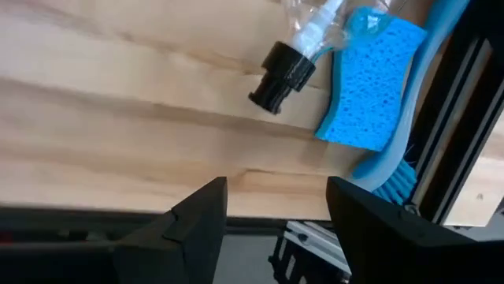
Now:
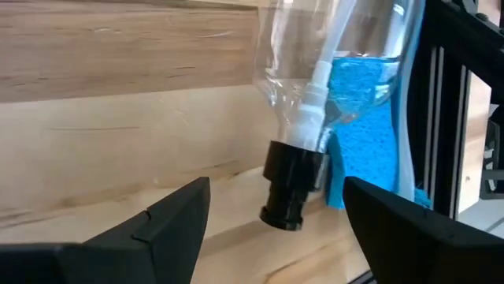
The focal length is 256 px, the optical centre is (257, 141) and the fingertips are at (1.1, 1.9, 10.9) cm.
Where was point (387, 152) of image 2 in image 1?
[386, 114]
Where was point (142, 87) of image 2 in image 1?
out of view
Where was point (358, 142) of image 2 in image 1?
[359, 89]
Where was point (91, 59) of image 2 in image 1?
out of view
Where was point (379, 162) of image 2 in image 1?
[375, 119]
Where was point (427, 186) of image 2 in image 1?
[419, 168]
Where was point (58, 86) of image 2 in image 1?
out of view
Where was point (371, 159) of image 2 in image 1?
[367, 112]
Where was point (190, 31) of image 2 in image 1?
out of view
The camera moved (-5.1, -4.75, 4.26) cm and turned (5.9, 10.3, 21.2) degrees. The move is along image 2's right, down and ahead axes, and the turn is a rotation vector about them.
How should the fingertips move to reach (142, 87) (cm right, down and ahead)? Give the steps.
In image 1: out of view, so can't triangulate
Depth ~ 14.6 cm
Right of the camera = (x - centre x) * depth / focal length = (142 - 257) * 14.6 / 256 = -6.6 cm
Down from the camera = (y - centre y) * depth / focal length = (87 - 141) * 14.6 / 256 = -3.1 cm
From the fingertips = (right, down, depth) - fingertips = (-6.6, -3.1, 14.6) - (1.1, 1.9, 10.9) = (-7.7, -5.0, 3.7) cm
If I closed now, would that point be between the fingertips? no
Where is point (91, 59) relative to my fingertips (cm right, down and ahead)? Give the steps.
In image 1: out of view, so can't triangulate
Depth ~ 13.2 cm
Right of the camera ~ -8.7 cm
Down from the camera ~ -4.3 cm
From the fingertips = (right, down, depth) - fingertips = (-8.7, -4.3, 13.2) - (1.1, 1.9, 10.9) = (-9.8, -6.2, 2.3) cm
If I closed now, would that point be between the fingertips? no
